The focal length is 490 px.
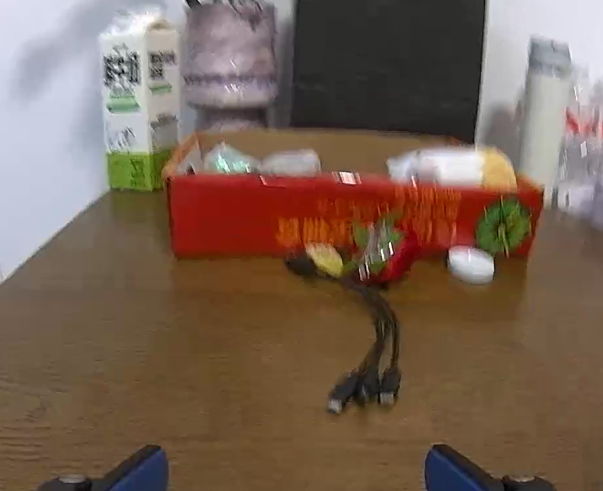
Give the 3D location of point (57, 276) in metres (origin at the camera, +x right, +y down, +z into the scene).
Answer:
(-0.197, 0.019, 0.365)

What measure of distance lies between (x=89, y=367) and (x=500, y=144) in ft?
2.329

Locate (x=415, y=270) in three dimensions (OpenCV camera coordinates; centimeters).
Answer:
(9.2, 1.9, 39.3)

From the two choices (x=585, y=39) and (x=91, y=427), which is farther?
(x=585, y=39)

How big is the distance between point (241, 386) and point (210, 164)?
1.086 ft

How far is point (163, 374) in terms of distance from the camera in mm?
254

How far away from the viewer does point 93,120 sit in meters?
0.750

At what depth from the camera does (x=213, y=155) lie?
531mm

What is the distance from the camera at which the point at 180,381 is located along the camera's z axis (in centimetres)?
25.0

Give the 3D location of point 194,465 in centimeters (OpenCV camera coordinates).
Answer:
(-4.7, 9.4, 19.5)

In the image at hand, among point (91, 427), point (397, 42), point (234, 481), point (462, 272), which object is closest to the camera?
point (234, 481)

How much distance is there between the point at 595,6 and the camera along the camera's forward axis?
2.137 feet

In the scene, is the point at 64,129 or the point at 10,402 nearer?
the point at 10,402

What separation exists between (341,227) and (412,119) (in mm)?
310

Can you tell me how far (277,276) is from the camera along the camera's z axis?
368 mm

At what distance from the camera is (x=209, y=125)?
651 mm

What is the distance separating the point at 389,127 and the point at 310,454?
518 mm

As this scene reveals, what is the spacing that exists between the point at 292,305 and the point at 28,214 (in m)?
0.694

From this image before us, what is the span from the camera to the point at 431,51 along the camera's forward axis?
1.979 ft

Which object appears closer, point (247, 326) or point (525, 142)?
point (247, 326)

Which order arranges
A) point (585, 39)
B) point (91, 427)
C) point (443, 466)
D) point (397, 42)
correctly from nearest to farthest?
point (443, 466), point (91, 427), point (397, 42), point (585, 39)

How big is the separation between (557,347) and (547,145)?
40.6 centimetres

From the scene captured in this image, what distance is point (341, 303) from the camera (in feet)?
1.103
